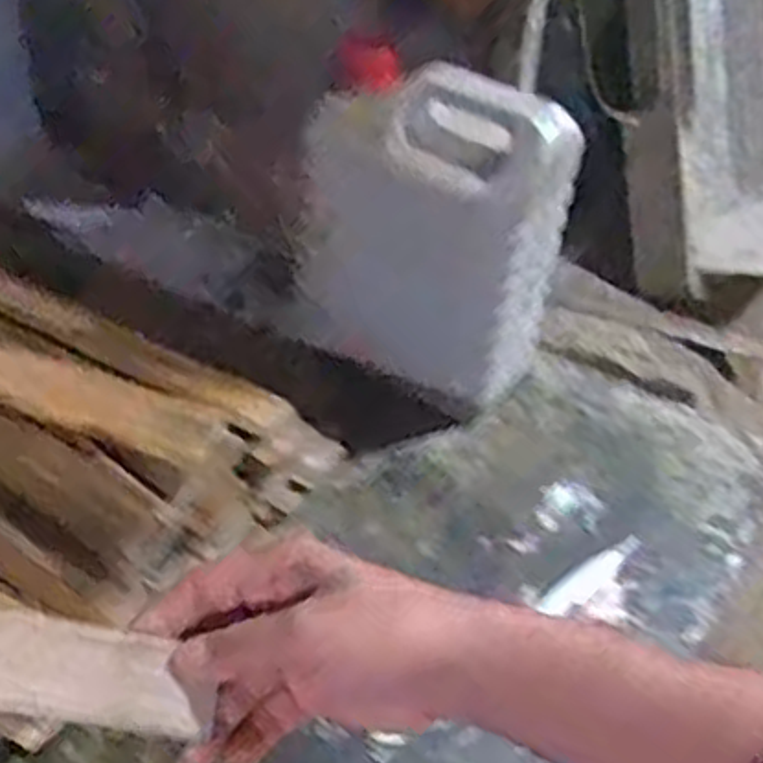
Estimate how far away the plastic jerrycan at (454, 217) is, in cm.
80.4
